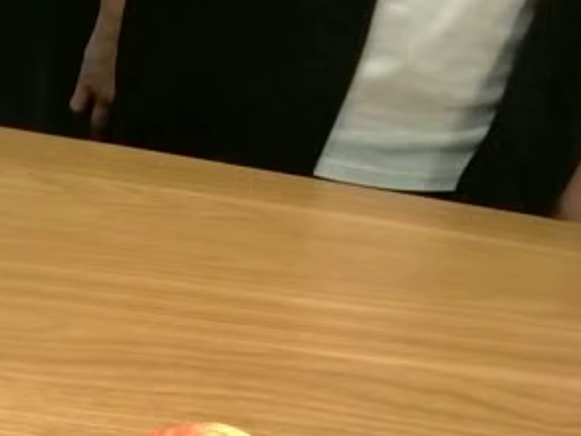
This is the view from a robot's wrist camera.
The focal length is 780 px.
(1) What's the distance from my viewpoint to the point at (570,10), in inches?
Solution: 25 in.
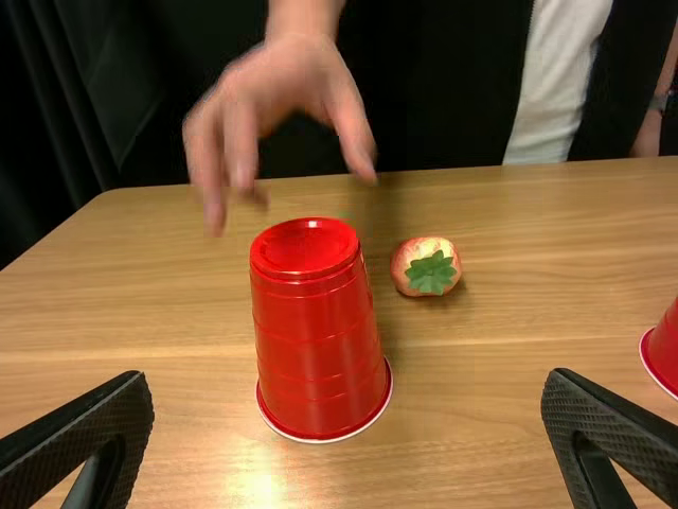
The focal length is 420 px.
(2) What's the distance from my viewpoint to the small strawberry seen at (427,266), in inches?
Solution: 13 in.
